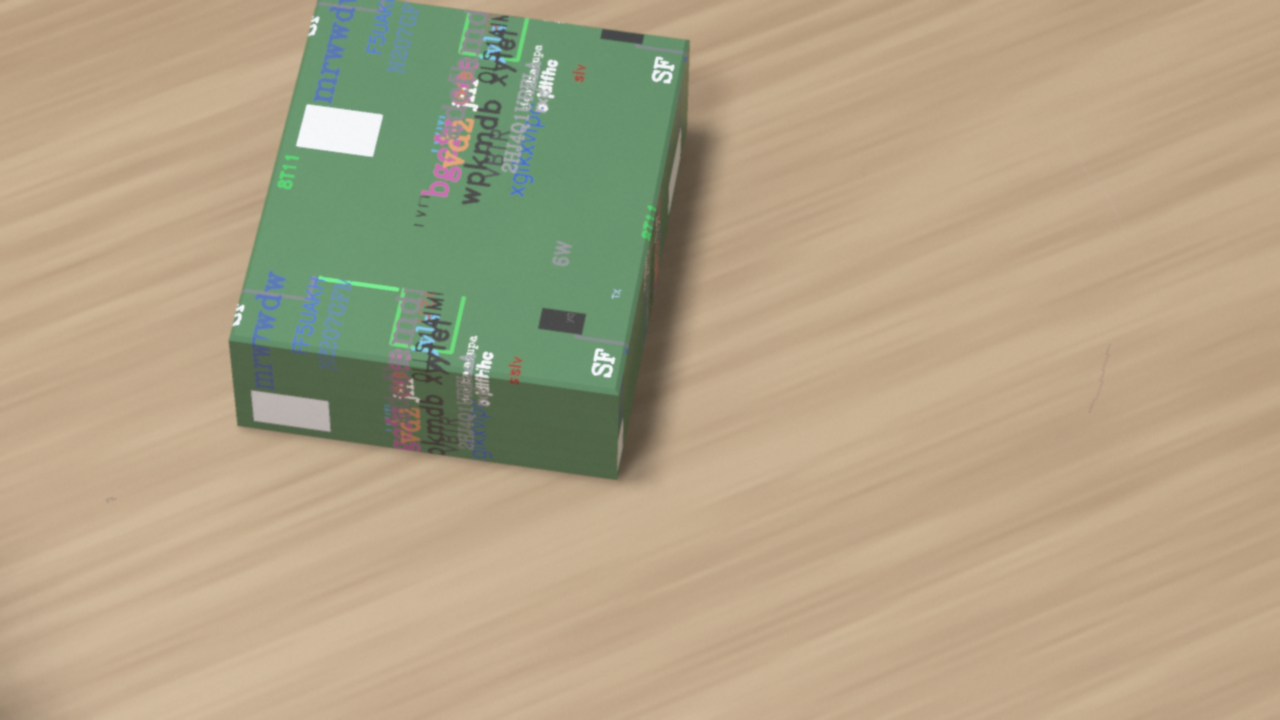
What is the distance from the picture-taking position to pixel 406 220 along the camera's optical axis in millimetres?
867

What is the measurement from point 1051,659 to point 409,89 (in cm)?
16.1

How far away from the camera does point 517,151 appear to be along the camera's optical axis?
2.875 ft

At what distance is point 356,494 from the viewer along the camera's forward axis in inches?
34.14

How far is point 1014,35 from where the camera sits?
36.65 inches

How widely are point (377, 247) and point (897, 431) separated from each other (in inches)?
4.04

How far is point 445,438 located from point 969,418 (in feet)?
0.321

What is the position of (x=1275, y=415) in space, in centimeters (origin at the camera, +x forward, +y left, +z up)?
(88.0, -11.8, -1.0)

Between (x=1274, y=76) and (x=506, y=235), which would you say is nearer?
(x=506, y=235)

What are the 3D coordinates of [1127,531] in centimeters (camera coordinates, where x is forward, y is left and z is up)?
(86.5, -8.9, -3.1)

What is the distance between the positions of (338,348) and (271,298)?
17 mm

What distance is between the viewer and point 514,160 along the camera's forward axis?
875 mm

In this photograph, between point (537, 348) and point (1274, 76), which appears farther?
point (1274, 76)

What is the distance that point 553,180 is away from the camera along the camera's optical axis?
0.872 metres

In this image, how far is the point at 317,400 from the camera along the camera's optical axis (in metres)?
0.863

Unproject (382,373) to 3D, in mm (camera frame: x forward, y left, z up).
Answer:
(852, 47, -2)

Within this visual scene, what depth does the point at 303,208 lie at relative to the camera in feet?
2.848

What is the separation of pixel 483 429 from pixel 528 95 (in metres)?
0.066

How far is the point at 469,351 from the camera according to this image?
0.850 meters

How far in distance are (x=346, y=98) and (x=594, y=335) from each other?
7.1 cm
